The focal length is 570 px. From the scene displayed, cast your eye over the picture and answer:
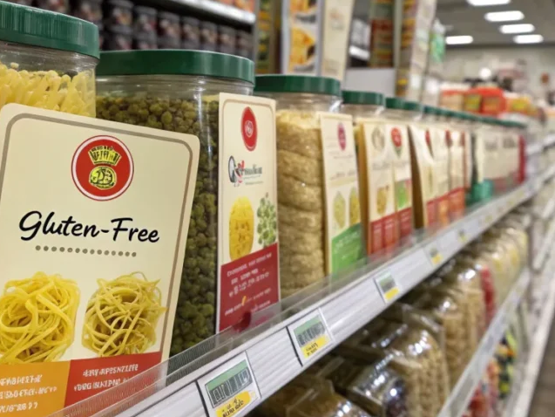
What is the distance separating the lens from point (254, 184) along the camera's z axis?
65 cm

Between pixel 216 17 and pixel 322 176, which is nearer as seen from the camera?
pixel 322 176

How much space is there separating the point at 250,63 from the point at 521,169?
2.49 metres

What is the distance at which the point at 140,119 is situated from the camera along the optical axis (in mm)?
559

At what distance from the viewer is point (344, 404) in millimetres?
1029

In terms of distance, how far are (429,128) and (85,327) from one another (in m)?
1.14

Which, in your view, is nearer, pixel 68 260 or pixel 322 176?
pixel 68 260

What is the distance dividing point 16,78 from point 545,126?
4.21 metres

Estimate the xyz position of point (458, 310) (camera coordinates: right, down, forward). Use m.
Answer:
(0.50, 0.28, 1.64)

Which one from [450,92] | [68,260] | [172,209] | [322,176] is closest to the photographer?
[68,260]

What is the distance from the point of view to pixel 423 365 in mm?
1302

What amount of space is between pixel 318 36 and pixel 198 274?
111cm

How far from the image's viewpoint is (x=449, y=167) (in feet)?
5.12

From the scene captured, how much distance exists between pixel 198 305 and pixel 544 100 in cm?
594

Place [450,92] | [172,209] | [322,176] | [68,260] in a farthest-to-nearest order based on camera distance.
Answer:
[450,92]
[322,176]
[172,209]
[68,260]

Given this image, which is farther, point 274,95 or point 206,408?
point 274,95

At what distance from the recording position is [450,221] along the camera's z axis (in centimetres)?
148

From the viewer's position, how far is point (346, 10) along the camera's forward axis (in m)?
1.70

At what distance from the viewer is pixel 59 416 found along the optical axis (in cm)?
42

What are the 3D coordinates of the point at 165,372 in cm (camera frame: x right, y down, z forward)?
(-10, 14, 50)

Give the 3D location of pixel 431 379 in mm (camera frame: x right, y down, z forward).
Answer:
(340, 378, 1337)

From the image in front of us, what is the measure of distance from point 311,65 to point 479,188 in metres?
0.75

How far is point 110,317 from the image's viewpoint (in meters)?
0.46
